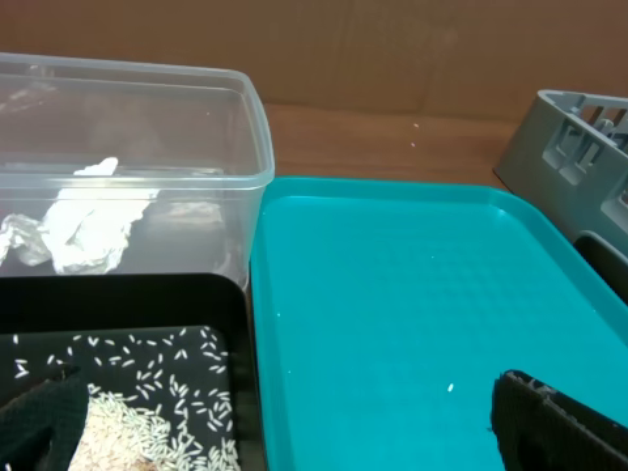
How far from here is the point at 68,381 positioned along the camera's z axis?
0.09 meters

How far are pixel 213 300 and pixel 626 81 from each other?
745 mm

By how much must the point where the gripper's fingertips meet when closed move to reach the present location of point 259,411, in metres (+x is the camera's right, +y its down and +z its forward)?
(-0.022, 0.056, 0.121)

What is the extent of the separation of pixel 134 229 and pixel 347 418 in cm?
17.2

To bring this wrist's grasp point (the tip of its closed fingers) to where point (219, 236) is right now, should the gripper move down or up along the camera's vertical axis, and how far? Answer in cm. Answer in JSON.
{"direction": "up", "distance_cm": 3.4}

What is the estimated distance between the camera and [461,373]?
0.29m

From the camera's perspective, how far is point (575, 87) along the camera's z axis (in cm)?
67.3

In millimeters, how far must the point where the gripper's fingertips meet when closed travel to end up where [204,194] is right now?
167

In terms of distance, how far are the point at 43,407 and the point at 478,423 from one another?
25.8 cm

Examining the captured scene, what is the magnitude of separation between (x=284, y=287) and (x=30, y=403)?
25.6cm

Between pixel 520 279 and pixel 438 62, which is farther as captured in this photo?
pixel 438 62

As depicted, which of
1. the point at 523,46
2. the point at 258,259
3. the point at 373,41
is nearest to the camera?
the point at 258,259

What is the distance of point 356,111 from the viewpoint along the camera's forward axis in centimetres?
62.6

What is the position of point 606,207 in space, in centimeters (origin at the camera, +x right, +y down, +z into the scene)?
(26.7, -2.6, 39.9)

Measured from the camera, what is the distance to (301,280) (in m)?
0.34

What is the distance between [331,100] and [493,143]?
0.24 meters

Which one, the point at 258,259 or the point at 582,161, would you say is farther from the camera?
the point at 582,161

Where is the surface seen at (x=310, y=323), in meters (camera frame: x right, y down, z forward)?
(-0.003, 0.063, 0.303)

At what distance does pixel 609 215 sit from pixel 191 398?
0.39 m

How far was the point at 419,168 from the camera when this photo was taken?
52.3cm

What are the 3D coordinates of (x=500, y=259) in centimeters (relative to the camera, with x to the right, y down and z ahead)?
(17.2, 2.3, 40.2)

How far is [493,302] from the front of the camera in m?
0.35

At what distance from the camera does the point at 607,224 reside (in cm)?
39.6

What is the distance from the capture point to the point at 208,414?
0.24 metres

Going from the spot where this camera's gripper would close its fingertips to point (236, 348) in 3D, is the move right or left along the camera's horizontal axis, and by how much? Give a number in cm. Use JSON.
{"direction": "left", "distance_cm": 4.3}

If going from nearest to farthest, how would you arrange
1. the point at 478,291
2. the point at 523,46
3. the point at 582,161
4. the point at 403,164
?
the point at 478,291, the point at 582,161, the point at 403,164, the point at 523,46

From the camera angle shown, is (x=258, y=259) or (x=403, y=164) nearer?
(x=258, y=259)
